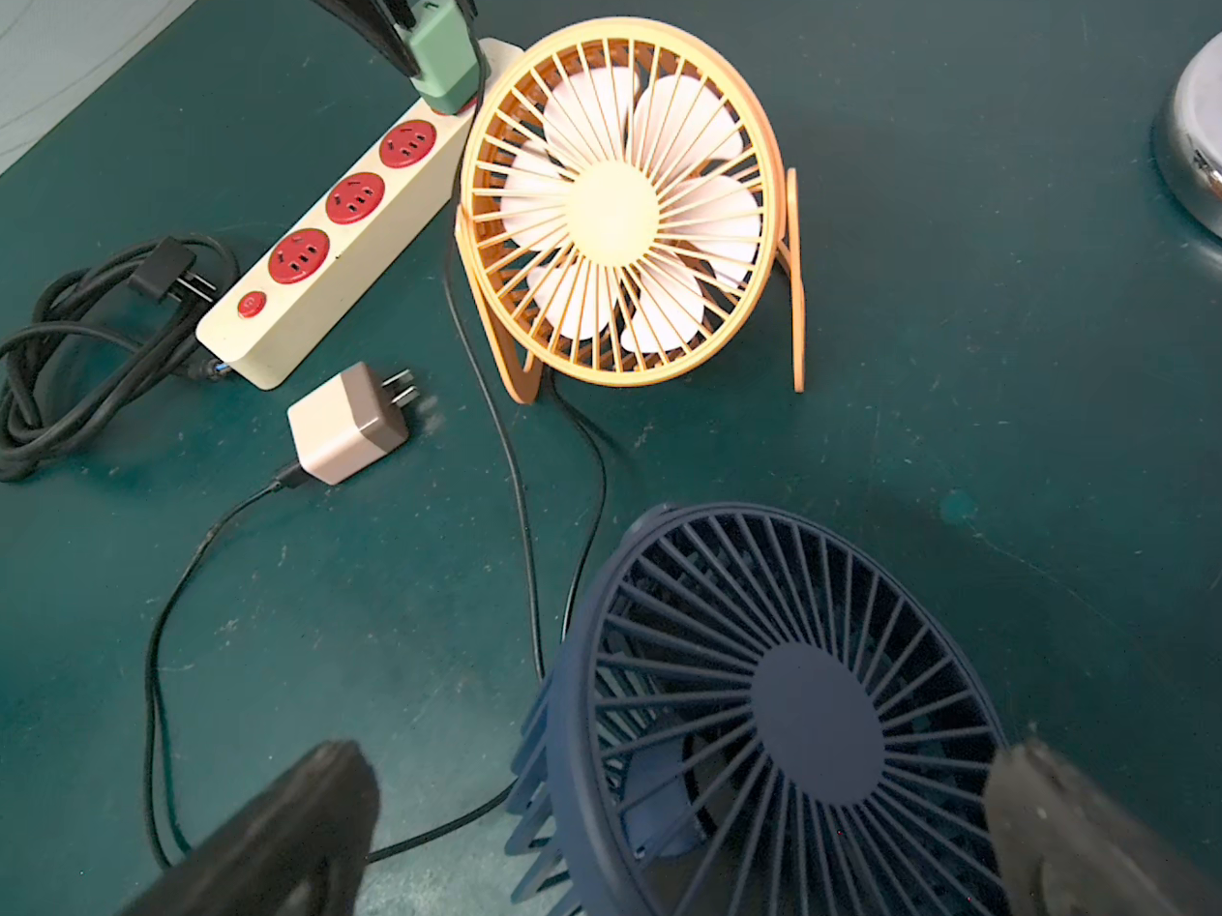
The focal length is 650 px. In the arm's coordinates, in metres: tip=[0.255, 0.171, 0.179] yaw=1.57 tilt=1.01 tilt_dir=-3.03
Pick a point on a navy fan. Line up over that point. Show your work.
Navy fan: pixel (815, 720)
Spot straight below the gripper: (712, 802)
Gap right in the picture ≈ 0.024 m
Gap up in the picture ≈ 0.018 m
Picture right, in the arm's axes = (cos(yaw), sin(yaw)) = (cos(1.57), sin(1.57)) = (0.001, 1.000)
Picture up, in the arm's axes = (-sin(yaw), cos(yaw)) = (-1.000, 0.001)
Move = gap right * picture right + gap up * picture up = 0.024 * (0.001, 1.000) + 0.018 * (-1.000, 0.001) = (-0.018, 0.024) m
Target = tip + move = (0.255, 0.171) + (-0.018, 0.024) = (0.237, 0.195) m
Length of the move = sqrt((-0.018)^2 + 0.024^2) = 0.030 m
Lined up before moving (within 0.02 m)? 0.030 >= 0.02, so no
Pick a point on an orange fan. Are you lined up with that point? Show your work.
Orange fan: pixel (614, 207)
Spot straight below the gripper: (712, 802)
Gap right in the picture ≈ -0.036 m
Gap up in the picture ≈ 0.202 m
Picture right, in the arm's axes = (cos(yaw), sin(yaw)) = (cos(1.57), sin(1.57)) = (0.001, 1.000)
Picture up, in the arm's axes = (-sin(yaw), cos(yaw)) = (-1.000, 0.001)
Move = gap right * picture right + gap up * picture up = -0.036 * (0.001, 1.000) + 0.202 * (-1.000, 0.001) = (-0.202, -0.036) m
Target = tip + move = (0.255, 0.171) + (-0.202, -0.036) = (0.053, 0.135) m
Length of the move = sqrt((-0.202)^2 + (-0.036)^2) = 0.205 m
Lined up (within 0.02 m)? 0.205 >= 0.02, so no
